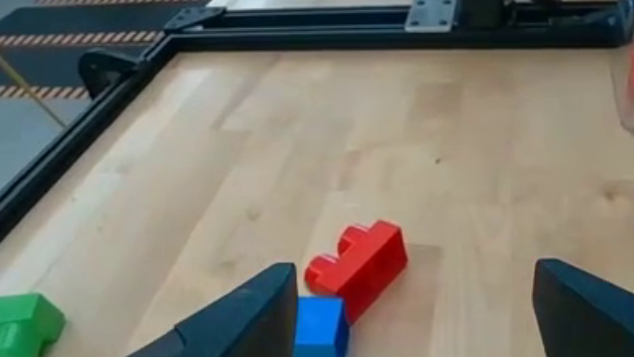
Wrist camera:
How far should the end effector advance along its axis to be level with the red brick near x=359, y=263?
7.6in
distance left right from fingers to the red brick near x=359, y=263?
left by 0.6in
